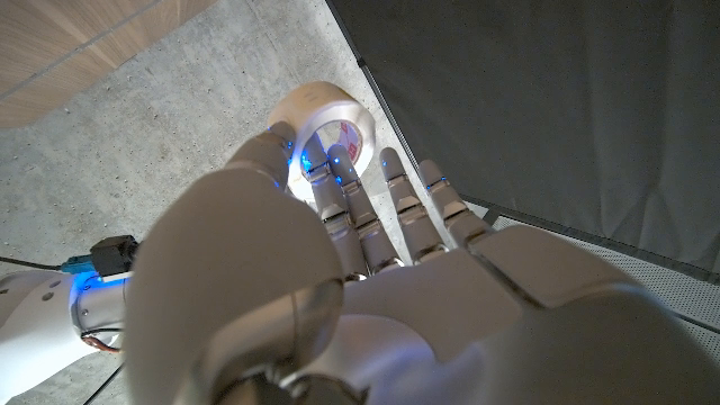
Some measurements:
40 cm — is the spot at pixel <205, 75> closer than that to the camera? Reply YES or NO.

NO

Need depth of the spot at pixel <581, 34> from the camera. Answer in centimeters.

38.7

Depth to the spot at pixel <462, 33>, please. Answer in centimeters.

52.6

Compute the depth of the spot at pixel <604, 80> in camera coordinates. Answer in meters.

0.404

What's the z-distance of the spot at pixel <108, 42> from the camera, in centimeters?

47.5

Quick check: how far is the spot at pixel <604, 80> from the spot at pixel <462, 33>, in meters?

0.261

